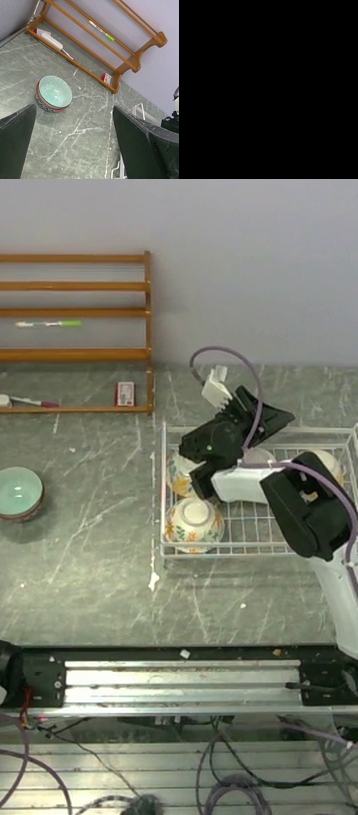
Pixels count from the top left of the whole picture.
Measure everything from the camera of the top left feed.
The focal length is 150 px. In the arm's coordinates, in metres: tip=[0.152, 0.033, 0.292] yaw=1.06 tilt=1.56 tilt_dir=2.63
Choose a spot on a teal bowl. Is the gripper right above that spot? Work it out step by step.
Teal bowl: at (55, 91)
Going straight down, the gripper lands at: (7, 163)
Error right in the image ~ 0.072 m
Error up in the image ~ 0.213 m
Image right, in the arm's axes = (cos(yaw), sin(yaw)) = (cos(1.06), sin(1.06)) = (0.489, 0.872)
Image up, in the arm's axes = (-sin(yaw), cos(yaw)) = (-0.872, 0.489)
Move = error right * image right + error up * image up = 0.072 * (0.489, 0.872) + 0.213 * (-0.872, 0.489) = (-0.151, 0.167) m
New position = tip + move = (0.152, 0.033) + (-0.151, 0.167) = (0.001, 0.200) m
Length of the move = sqrt((-0.151)**2 + 0.167**2) = 0.225 m
Lined up (within 0.02 m)? 0.225 >= 0.02, so no
